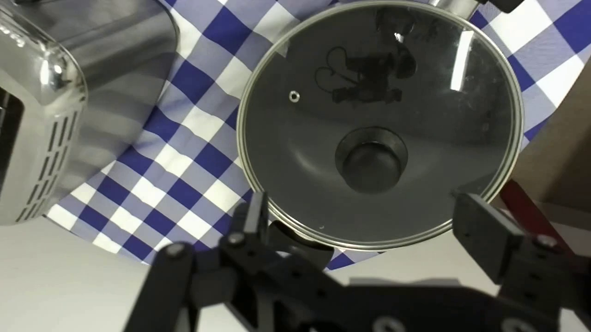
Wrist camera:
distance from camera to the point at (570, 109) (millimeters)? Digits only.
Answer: 1172
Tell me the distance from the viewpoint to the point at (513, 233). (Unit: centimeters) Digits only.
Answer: 12.4
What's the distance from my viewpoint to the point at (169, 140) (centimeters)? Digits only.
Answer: 46.4
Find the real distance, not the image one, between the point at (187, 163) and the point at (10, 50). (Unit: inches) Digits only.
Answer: 10.1
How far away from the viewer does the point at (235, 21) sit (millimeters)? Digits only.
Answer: 374
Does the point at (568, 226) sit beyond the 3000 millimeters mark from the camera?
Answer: No
